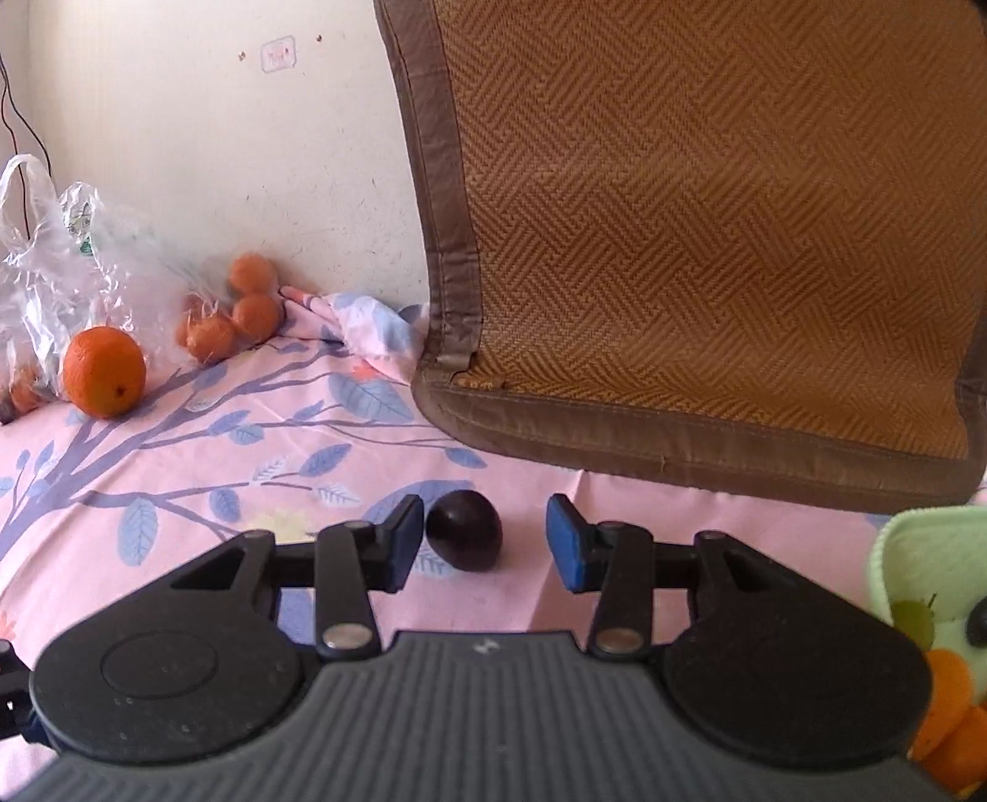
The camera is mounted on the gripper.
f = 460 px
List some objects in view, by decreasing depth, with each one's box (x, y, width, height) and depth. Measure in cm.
1. orange fruit: [228, 254, 49, 42], 32.2 cm
2. orange fruit: [232, 294, 50, 50], 32.1 cm
3. orange fruit: [181, 292, 25, 25], 31.3 cm
4. orange fruit: [186, 315, 50, 50], 29.8 cm
5. orange fruit: [174, 312, 18, 36], 29.2 cm
6. orange fruit: [62, 326, 84, 93], 22.4 cm
7. brown woven mat: [381, 0, 606, 498], 20.9 cm
8. dark purple round fruit: [426, 490, 77, 82], 15.3 cm

